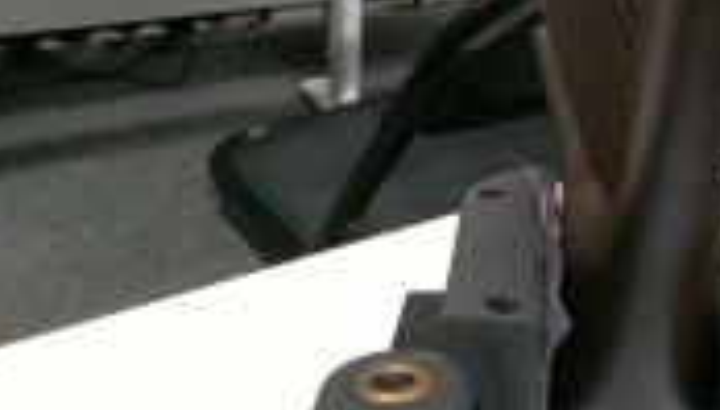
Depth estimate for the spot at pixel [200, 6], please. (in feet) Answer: 5.4
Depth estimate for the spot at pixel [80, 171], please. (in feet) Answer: 5.4
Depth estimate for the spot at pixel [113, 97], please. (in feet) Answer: 6.2
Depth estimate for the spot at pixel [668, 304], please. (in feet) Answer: 0.3
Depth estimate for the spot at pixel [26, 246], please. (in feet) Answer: 4.8
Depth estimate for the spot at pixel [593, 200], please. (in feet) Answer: 0.3
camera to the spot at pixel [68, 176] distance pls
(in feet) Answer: 5.4
